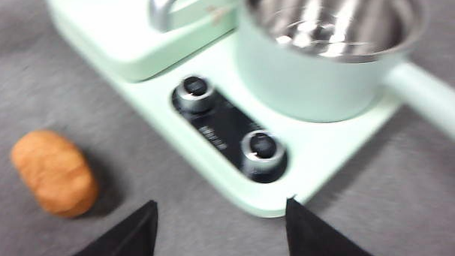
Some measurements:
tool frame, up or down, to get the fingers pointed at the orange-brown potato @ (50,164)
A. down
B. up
A

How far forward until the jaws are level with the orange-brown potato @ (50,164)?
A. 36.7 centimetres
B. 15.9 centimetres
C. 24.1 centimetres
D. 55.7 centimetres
B

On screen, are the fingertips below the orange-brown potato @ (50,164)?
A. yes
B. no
A

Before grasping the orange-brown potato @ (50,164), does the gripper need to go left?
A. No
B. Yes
B

